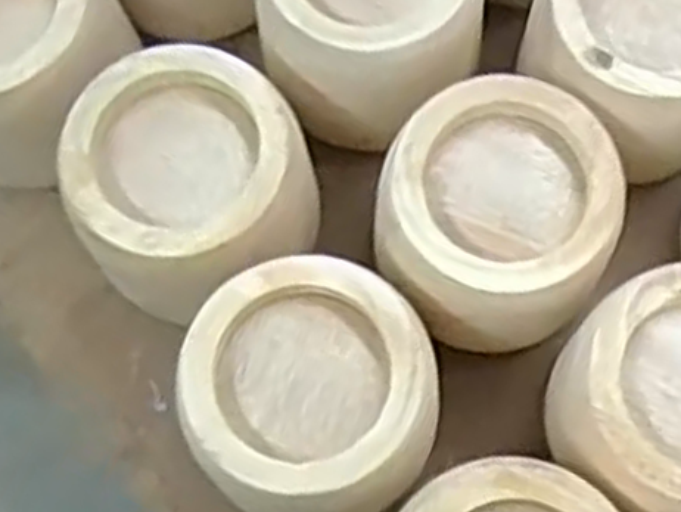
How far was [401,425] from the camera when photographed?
1.812 feet

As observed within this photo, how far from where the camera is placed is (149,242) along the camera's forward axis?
58.3 centimetres

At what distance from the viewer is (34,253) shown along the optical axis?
0.721 m

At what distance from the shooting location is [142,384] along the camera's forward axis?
69.3cm

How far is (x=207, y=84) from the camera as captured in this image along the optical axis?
615 millimetres

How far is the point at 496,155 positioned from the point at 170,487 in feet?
0.913

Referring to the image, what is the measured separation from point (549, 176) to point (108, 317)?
288 mm

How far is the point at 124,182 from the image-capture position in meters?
0.602

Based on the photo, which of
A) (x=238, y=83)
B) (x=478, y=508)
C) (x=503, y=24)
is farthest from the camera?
(x=503, y=24)

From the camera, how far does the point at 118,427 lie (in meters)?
0.693

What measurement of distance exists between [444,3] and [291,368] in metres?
0.213

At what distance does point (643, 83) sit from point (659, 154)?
54 mm

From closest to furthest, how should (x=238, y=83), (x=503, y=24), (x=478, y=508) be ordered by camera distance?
(x=478, y=508)
(x=238, y=83)
(x=503, y=24)

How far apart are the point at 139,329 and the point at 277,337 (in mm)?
147

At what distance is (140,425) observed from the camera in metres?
0.689

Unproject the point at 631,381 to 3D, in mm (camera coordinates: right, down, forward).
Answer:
(147, 63, 562)

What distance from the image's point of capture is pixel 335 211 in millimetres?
724

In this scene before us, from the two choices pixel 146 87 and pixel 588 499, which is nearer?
pixel 588 499

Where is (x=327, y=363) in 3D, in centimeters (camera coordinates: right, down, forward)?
(-0.6, 5.5, 58.2)

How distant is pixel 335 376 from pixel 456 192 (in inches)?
4.64

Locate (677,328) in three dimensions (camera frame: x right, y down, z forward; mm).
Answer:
(173, 37, 572)

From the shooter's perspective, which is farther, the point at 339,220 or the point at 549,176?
the point at 339,220
